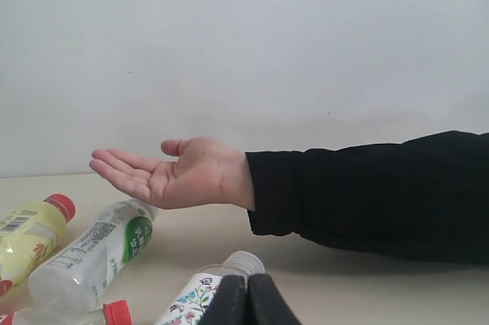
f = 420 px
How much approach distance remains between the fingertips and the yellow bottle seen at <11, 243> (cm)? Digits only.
28.9
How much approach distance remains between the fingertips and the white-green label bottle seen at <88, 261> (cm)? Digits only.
24.2
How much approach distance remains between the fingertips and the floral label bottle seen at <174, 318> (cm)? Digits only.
16.6
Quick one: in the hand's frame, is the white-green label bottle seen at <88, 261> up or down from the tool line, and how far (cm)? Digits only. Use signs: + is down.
12.5
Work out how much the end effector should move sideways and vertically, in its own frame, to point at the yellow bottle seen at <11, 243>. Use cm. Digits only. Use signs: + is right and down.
[-23.2, 13.0]
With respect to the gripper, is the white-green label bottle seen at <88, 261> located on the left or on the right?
left
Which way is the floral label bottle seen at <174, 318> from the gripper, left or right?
left
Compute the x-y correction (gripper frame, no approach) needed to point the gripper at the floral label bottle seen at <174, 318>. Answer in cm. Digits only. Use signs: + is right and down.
[-5.0, 13.1]
